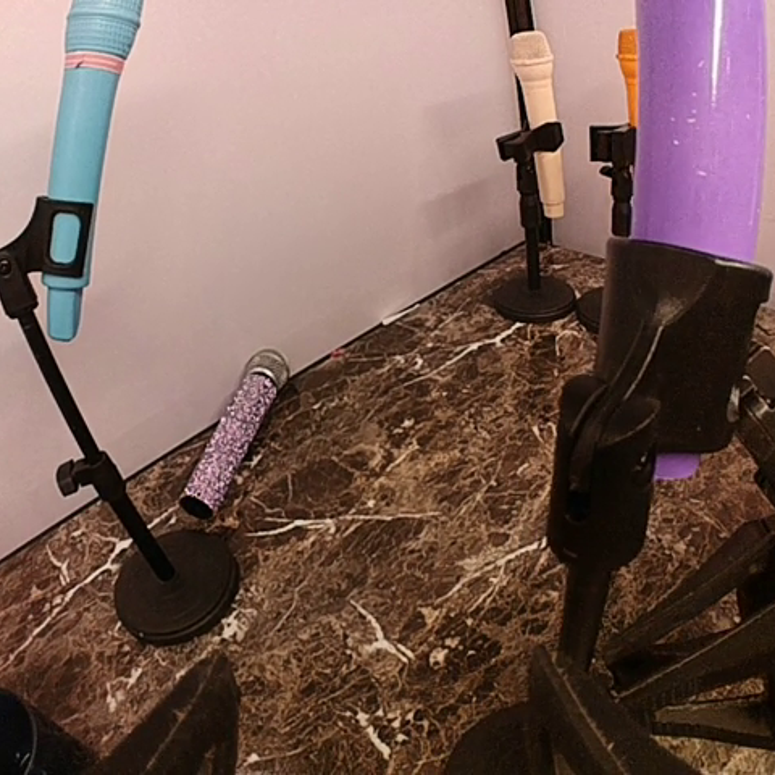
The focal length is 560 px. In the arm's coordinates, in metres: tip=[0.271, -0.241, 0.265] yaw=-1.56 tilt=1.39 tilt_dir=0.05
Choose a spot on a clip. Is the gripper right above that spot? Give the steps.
Clip: pixel (666, 372)
Going straight down, the gripper lands: below the picture
Gap right in the picture: about 0.064 m
Gap up in the picture: about 0.040 m
Picture right, in the arm's axes = (cos(yaw), sin(yaw)) = (cos(-1.56), sin(-1.56)) = (0.011, -1.000)
Picture up, in the arm's axes = (-sin(yaw), cos(yaw)) = (1.000, 0.011)
Move = gap right * picture right + gap up * picture up = 0.064 * (0.011, -1.000) + 0.040 * (1.000, 0.011) = (0.041, -0.064) m
Target = tip + move = (0.271, -0.241) + (0.041, -0.064) = (0.312, -0.305) m
Length of the move = sqrt(0.041^2 + (-0.064)^2) = 0.076 m
Lined up (within 0.02 m)? 0.076 >= 0.02, so no
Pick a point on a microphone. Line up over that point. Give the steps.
Microphone: pixel (698, 129)
Going straight down, the gripper lands: below the picture
Gap right in the picture: about 0.080 m
Gap up in the picture: about 0.060 m
Picture right, in the arm's axes = (cos(yaw), sin(yaw)) = (cos(-1.56), sin(-1.56)) = (0.011, -1.000)
Picture up, in the arm's axes = (-sin(yaw), cos(yaw)) = (1.000, 0.011)
Move = gap right * picture right + gap up * picture up = 0.080 * (0.011, -1.000) + 0.060 * (1.000, 0.011) = (0.061, -0.079) m
Target = tip + move = (0.271, -0.241) + (0.061, -0.079) = (0.332, -0.320) m
Length of the move = sqrt(0.061^2 + (-0.079)^2) = 0.100 m
Lined up before moving (within 0.02 m)? 0.100 >= 0.02, so no
